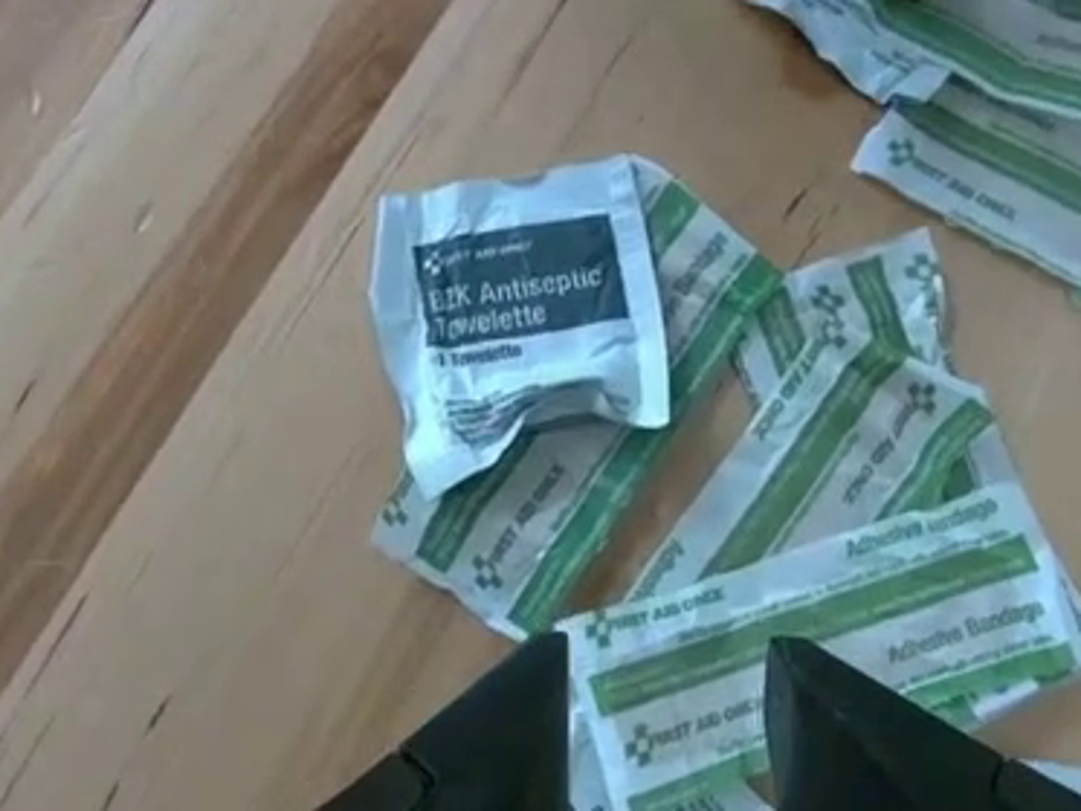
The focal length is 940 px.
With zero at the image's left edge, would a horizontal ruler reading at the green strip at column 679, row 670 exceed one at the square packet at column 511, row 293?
yes

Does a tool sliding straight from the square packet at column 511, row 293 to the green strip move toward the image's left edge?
no

